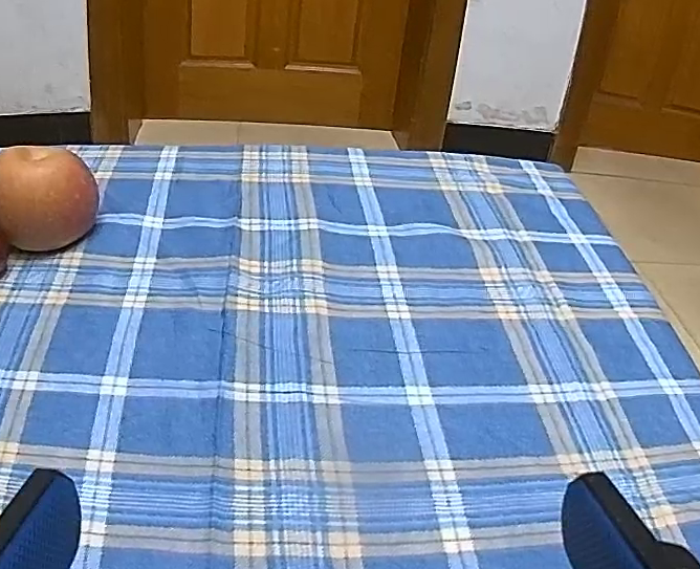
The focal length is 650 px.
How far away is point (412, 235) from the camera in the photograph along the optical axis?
0.43m

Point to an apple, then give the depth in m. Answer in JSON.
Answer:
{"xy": [42, 197], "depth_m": 0.349}

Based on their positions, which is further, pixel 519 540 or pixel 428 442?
pixel 428 442

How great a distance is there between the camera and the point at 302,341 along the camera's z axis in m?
0.34

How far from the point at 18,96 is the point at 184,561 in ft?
5.43

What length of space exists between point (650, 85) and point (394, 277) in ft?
6.62

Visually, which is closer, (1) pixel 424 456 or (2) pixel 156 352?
(1) pixel 424 456

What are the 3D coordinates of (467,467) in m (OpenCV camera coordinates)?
(0.054, 0.083, 0.283)

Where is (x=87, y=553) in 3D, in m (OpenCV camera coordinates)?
(-0.103, 0.106, 0.224)

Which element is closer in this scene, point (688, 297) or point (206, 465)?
point (206, 465)

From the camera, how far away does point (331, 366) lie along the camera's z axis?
327 millimetres

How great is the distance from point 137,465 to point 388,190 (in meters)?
0.29

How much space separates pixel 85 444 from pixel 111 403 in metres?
0.03

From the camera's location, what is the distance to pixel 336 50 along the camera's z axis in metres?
1.82

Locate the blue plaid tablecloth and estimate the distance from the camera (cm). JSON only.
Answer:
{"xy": [291, 362], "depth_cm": 32.6}

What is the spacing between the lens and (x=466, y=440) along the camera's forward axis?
29.6 centimetres

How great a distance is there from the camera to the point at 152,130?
1.82 metres

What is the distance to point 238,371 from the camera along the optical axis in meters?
0.32

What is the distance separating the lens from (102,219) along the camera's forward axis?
41.2 centimetres
